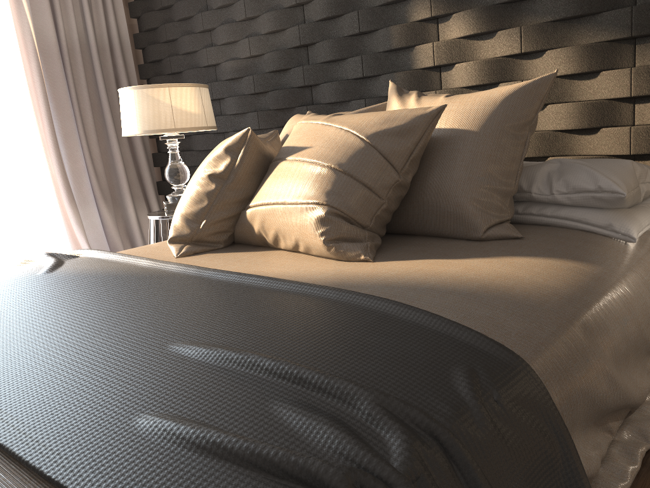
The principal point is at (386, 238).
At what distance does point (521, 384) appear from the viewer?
864 millimetres

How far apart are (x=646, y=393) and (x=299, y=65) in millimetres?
2320

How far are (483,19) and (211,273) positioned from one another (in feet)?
4.96

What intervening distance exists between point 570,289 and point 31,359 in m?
1.06

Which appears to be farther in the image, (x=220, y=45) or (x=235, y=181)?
(x=220, y=45)

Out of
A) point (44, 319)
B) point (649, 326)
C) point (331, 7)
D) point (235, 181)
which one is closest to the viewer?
point (44, 319)

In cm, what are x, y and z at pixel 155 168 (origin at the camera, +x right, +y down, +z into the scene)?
(-169, -52, 410)

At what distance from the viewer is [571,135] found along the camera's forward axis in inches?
83.7

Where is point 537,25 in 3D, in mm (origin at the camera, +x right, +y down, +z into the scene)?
(567, -797, 2094)

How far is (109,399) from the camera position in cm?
78

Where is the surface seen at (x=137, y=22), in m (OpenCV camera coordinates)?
(-1.72, -1.49, 3.86)

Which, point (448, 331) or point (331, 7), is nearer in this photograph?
point (448, 331)

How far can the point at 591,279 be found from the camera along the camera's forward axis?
131 cm

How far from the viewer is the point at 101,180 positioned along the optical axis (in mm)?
3649

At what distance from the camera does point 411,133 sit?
1580 mm

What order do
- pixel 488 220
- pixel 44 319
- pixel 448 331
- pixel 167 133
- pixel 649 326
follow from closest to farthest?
pixel 448 331, pixel 44 319, pixel 649 326, pixel 488 220, pixel 167 133

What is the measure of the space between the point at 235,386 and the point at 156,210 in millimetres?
3447

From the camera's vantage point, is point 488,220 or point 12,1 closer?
point 488,220

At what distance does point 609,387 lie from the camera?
1.10m

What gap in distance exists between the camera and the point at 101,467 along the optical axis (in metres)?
0.64

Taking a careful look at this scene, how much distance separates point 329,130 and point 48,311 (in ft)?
2.80

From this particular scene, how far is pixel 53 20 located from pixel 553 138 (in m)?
3.17

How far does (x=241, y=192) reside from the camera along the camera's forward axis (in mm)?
1755
